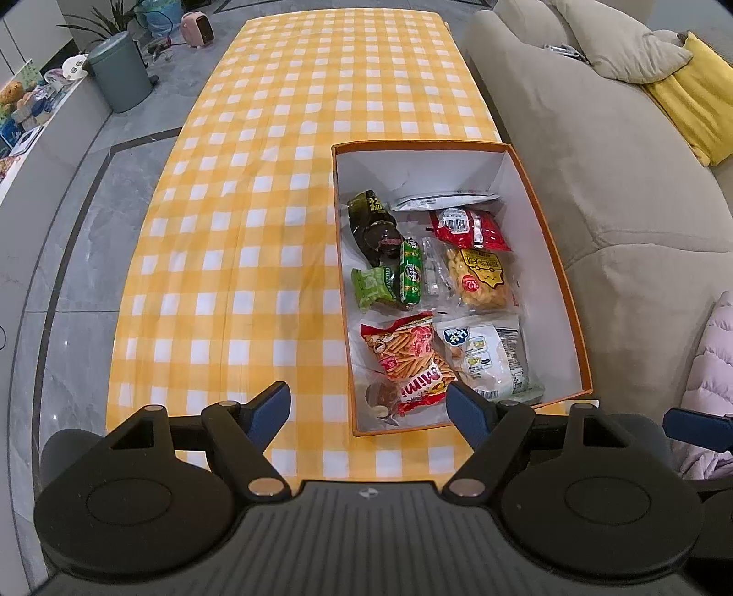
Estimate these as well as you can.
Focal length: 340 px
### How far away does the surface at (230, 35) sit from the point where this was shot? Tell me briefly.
I'd say 140.5 cm.

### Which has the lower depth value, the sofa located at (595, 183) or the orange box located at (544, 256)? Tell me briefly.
The orange box is closest.

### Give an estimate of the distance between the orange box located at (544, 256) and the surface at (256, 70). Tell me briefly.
67.3 cm or so.

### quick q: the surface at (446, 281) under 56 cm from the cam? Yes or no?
yes

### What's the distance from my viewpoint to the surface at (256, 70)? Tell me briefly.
58.1 cm from the camera.

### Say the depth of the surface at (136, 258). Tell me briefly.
Maybe 41.3 cm.

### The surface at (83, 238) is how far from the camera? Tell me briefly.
It's about 89.7 cm away.

